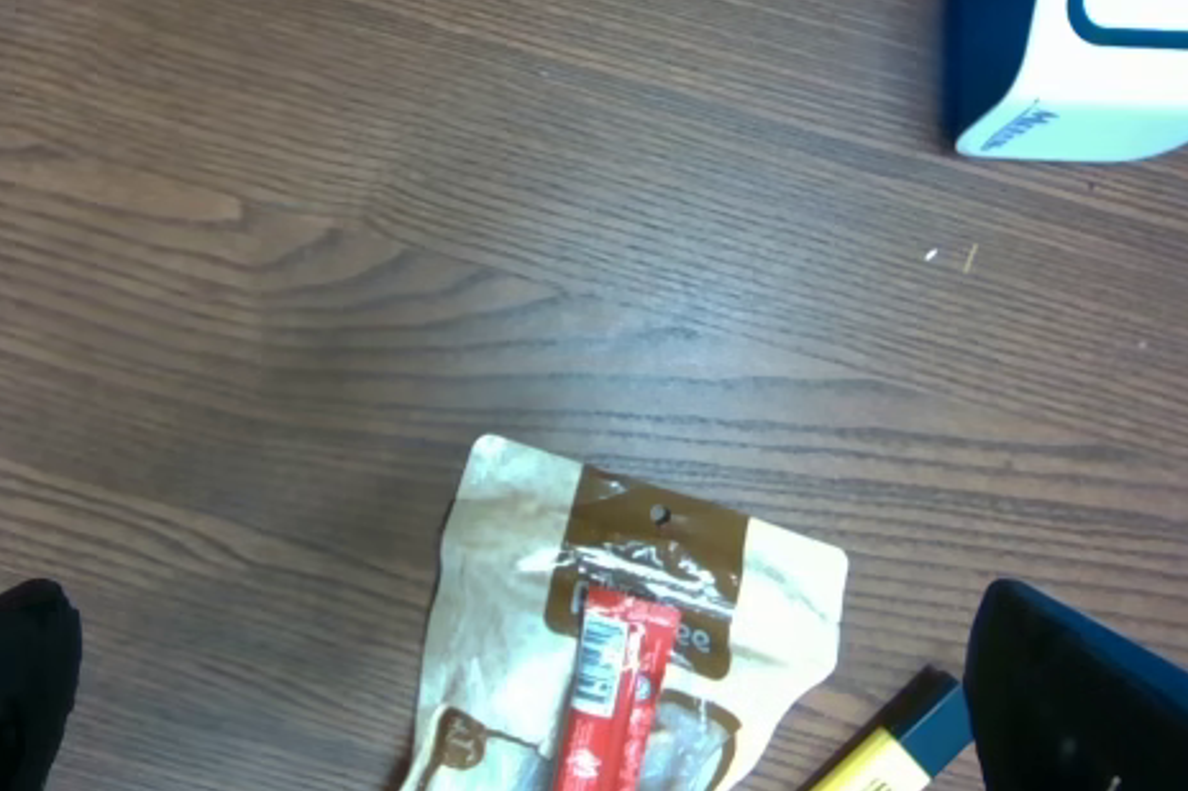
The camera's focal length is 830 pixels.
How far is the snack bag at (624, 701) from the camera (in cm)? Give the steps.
Actual span ~ 3.0 cm
Edge pixels: (572, 691), (655, 707)
Span in the image = sqrt((655 - 572)**2 + (707 - 691)**2) = 85 px
Depth = focal length * actual span / span in the image = 830 * 3.0 / 85 = 29.3 cm
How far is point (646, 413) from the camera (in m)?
0.33
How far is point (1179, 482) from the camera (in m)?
0.34
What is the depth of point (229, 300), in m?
0.33
